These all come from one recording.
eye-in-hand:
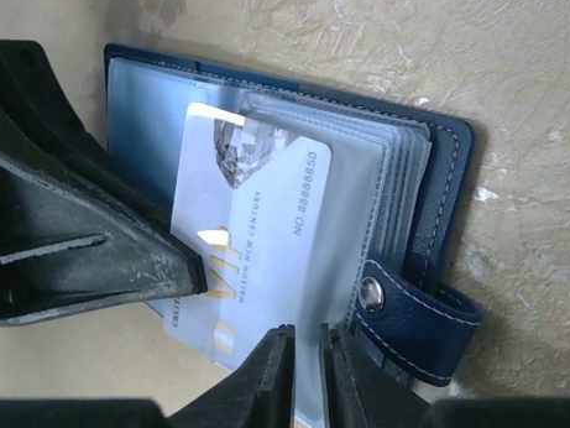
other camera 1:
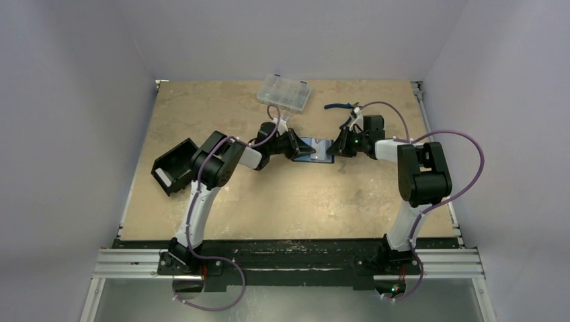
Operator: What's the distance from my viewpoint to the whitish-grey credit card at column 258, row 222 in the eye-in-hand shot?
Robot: 162mm.
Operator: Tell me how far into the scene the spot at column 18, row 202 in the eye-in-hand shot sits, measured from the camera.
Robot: 192mm.
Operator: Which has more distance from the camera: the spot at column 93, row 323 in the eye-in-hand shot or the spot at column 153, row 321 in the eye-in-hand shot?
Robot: The spot at column 93, row 323 in the eye-in-hand shot.
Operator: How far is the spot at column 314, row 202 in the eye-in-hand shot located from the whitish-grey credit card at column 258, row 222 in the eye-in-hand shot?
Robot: 21mm.
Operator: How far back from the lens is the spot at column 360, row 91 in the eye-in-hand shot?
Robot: 155mm.
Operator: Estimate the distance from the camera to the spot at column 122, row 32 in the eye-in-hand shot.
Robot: 238mm.
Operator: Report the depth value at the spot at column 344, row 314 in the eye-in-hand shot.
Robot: 150mm.
